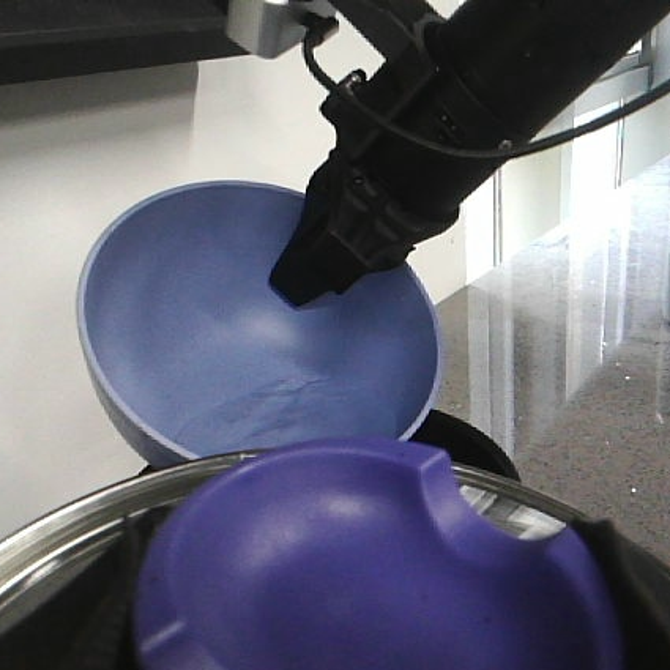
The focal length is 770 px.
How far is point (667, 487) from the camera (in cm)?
54.8
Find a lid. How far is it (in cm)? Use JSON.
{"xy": [331, 606], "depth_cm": 8.4}
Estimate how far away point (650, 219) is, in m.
1.14
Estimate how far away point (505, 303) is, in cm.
88.5
